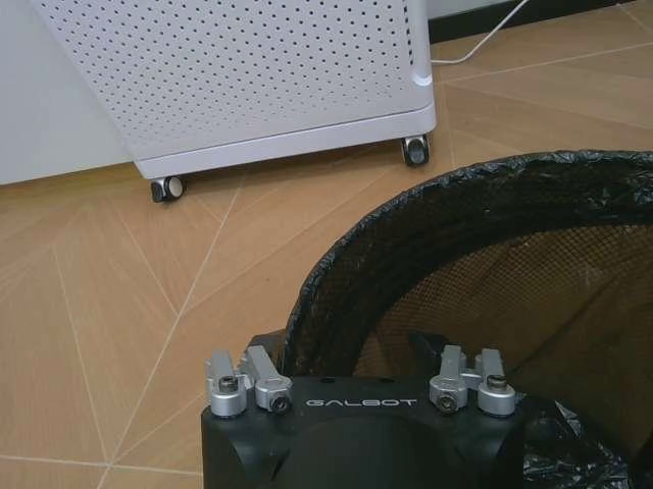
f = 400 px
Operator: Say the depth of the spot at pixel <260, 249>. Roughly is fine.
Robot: About 646mm.
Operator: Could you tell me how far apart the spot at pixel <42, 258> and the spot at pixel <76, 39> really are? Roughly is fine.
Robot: About 433mm.
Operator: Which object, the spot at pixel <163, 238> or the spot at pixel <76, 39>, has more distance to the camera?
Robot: The spot at pixel <163, 238>.
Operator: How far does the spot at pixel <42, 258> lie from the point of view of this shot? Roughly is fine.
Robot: About 797mm.
